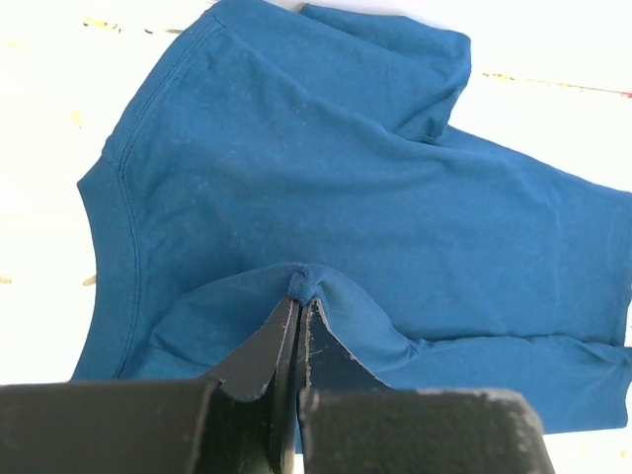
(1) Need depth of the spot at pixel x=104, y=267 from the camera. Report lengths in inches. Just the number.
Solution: 9.2
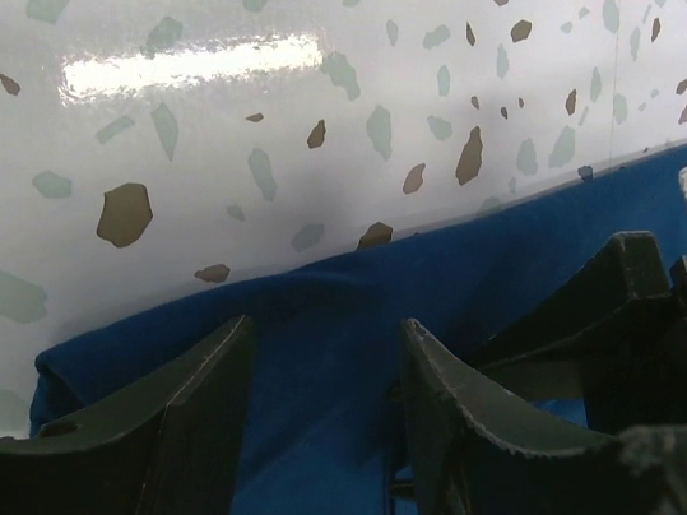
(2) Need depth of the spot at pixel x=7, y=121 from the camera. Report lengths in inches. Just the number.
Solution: 4.8
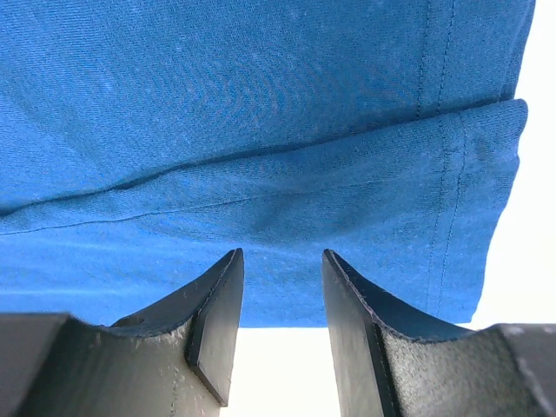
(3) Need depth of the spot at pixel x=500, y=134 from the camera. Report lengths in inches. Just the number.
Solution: 4.5
